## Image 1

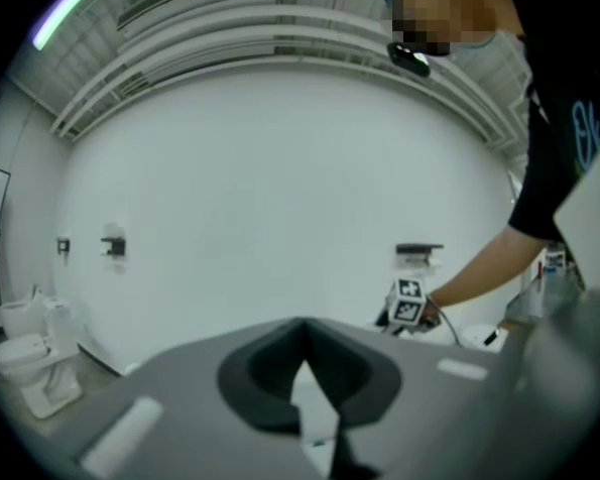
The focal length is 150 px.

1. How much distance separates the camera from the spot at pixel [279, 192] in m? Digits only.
0.694
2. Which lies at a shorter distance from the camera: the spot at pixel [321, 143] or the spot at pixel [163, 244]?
spot at pixel [163, 244]
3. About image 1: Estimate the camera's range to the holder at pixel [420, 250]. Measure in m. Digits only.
0.694
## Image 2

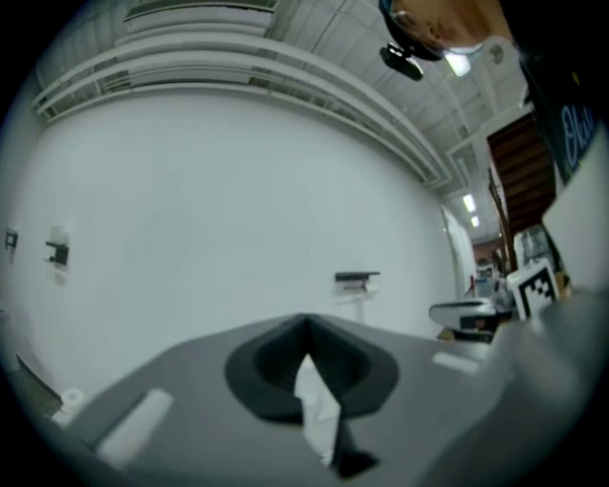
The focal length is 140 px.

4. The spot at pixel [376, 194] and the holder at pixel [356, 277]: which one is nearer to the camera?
holder at pixel [356, 277]
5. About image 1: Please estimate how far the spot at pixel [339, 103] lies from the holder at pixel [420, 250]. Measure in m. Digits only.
1.065
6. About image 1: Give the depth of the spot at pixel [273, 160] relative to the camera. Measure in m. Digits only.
0.712
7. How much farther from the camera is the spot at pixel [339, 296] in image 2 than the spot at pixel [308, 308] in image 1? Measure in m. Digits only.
0.119
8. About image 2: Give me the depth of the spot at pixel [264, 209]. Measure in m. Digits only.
0.695
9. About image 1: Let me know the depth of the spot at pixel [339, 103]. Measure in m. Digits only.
0.811
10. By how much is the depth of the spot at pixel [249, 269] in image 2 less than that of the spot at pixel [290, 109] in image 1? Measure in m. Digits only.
0.167
